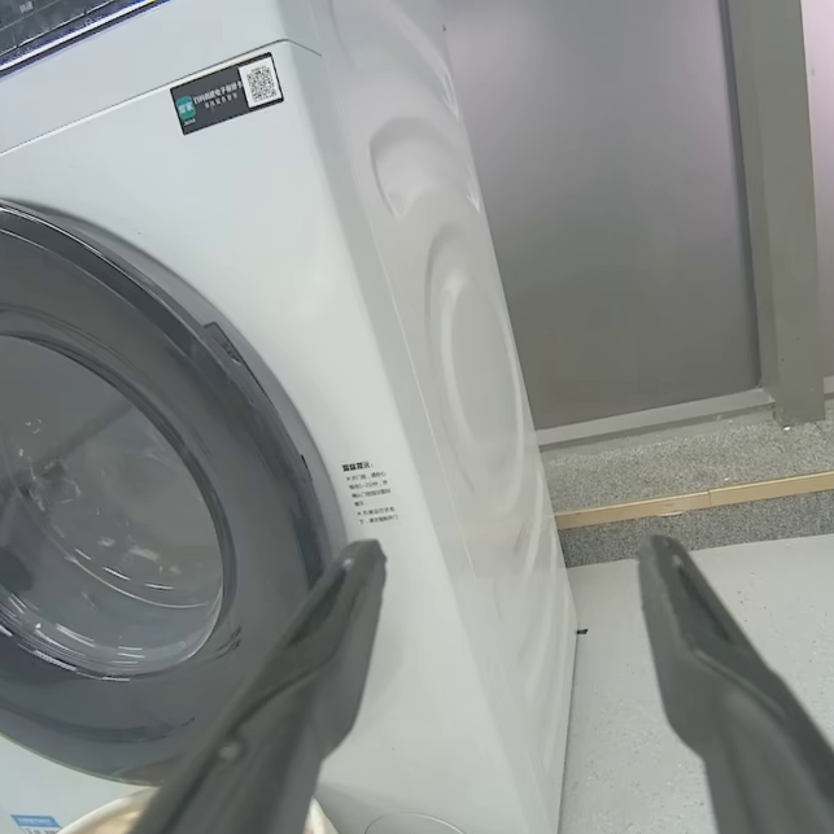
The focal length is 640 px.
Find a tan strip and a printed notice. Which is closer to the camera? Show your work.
Tan strip: at (686, 501), depth ≈ 110.6 cm
Printed notice: at (363, 477), depth ≈ 45.0 cm
Compare the depths: 45.0 < 110.6
Closer: printed notice
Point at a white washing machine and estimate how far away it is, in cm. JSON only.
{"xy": [97, 328], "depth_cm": 40.8}
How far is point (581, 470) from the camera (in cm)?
127.9
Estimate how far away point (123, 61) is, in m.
0.364
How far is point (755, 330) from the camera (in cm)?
130.4
